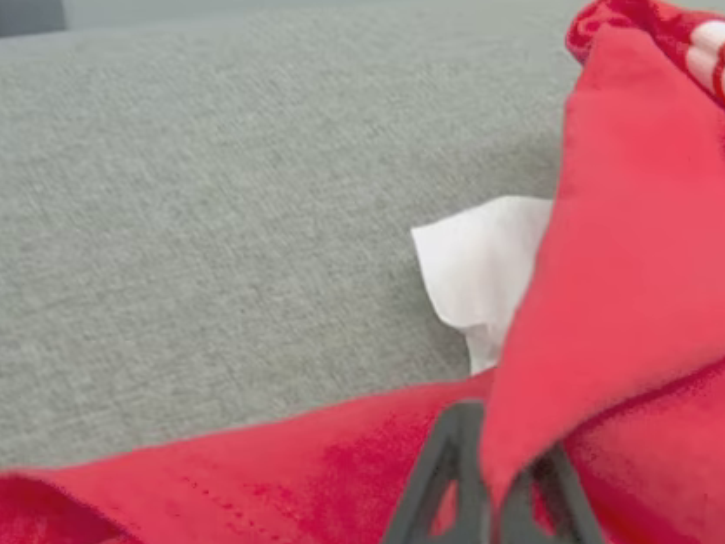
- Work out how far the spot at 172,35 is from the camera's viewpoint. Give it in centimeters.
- Approx. 33.4 centimeters.
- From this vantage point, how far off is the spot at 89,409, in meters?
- Approx. 0.192 meters.
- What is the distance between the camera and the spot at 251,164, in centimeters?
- Approx. 26.3 centimeters.
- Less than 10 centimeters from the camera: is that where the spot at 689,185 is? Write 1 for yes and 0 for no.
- 0
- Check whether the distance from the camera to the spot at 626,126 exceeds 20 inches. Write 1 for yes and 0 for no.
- 0
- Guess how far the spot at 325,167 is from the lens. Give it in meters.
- Approx. 0.266 meters.
